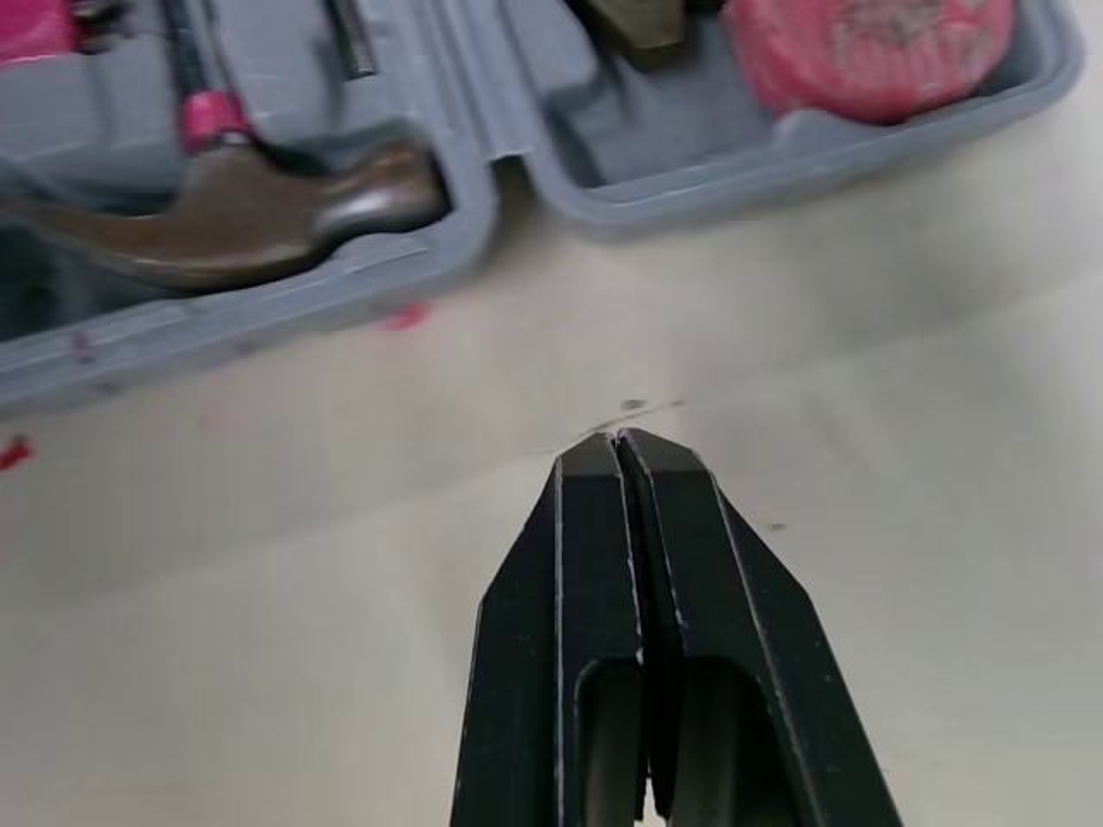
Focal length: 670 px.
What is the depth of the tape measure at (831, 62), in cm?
13.8
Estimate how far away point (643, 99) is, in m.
0.142
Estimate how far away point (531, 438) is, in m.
0.137
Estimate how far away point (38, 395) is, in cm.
11.9
